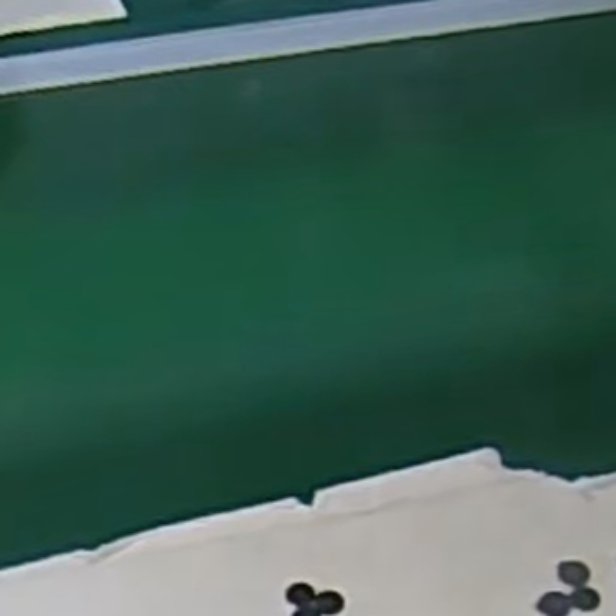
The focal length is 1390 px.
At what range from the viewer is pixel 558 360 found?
3.452 ft

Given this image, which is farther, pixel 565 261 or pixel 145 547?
pixel 565 261

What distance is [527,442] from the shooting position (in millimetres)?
1056

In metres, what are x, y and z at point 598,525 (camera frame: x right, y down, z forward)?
(0.099, 0.074, 0.478)

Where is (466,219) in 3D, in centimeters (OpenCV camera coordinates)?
(12.8, -7.1, 112.8)

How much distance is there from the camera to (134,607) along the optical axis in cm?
45.0

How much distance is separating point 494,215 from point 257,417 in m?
0.269

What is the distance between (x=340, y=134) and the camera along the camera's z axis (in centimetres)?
117.8

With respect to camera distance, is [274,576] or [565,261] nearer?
[274,576]

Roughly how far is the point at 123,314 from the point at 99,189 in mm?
111

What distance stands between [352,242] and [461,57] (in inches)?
6.92

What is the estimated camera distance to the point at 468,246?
44.39 inches

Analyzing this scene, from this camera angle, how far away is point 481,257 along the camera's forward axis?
1.120 meters

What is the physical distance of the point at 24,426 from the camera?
4.078ft

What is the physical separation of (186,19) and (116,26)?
0.042 m

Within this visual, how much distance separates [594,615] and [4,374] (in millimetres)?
868

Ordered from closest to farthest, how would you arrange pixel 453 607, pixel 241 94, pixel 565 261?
pixel 453 607, pixel 565 261, pixel 241 94

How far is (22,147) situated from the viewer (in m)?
1.204

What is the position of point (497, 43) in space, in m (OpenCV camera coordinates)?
(0.150, -0.209, 1.111)

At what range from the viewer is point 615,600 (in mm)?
454

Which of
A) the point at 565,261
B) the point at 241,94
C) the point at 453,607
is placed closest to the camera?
the point at 453,607

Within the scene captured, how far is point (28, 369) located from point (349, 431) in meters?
0.296
